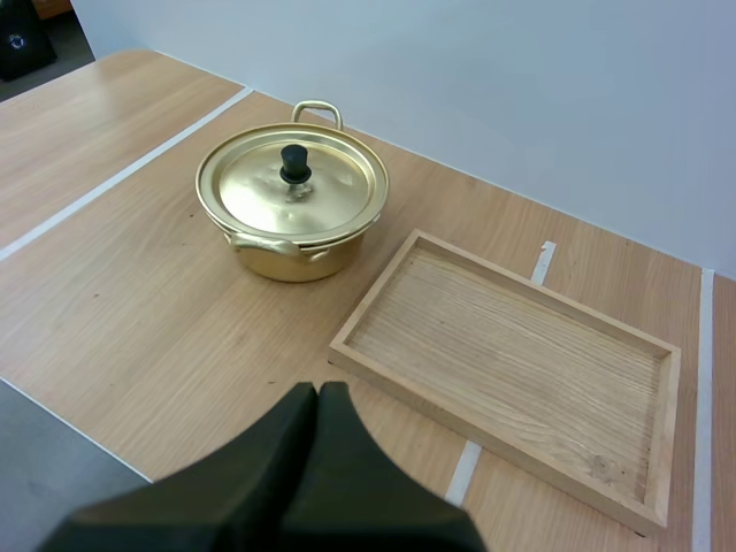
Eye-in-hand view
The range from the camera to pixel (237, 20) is 555 mm.
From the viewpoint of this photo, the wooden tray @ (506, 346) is 385 mm away.
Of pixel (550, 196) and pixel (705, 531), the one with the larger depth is pixel (550, 196).
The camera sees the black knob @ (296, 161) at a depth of 377 mm.
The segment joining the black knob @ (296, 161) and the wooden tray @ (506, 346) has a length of 240 mm.
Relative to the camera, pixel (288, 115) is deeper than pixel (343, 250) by 198 mm.
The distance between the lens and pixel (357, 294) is 416 mm.
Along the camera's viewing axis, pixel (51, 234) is 424 mm out.
